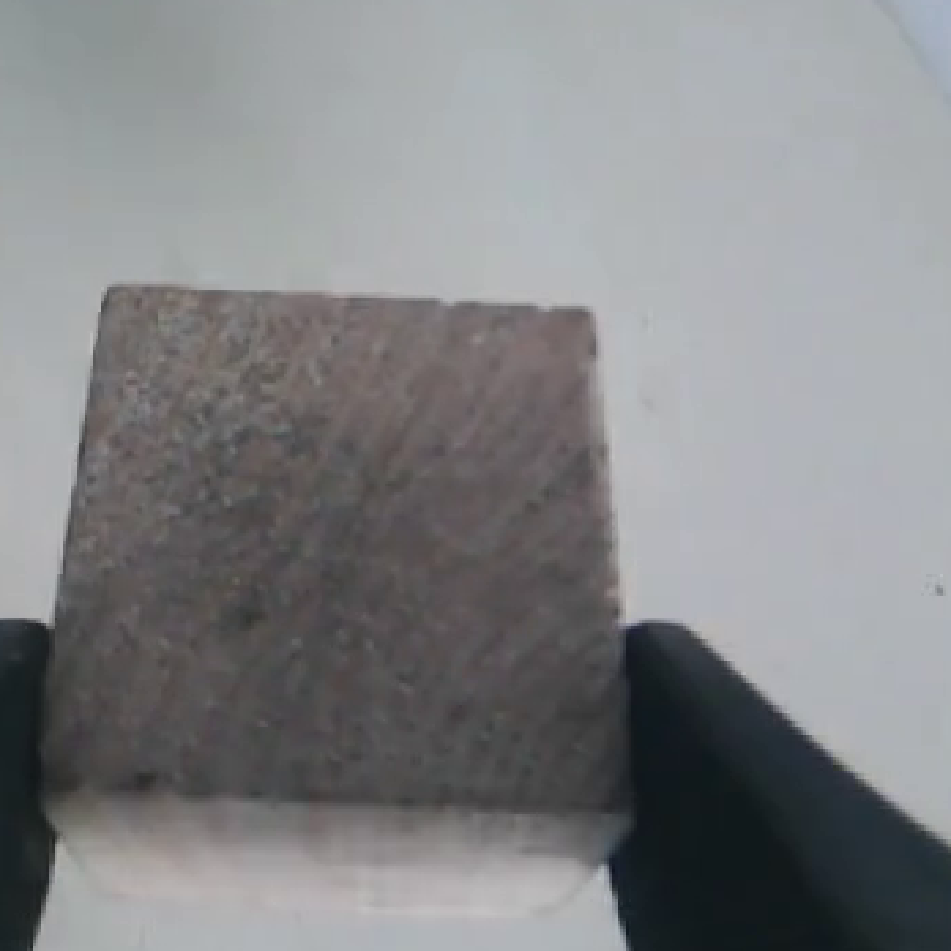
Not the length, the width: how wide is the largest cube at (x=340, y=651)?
1.8 inches
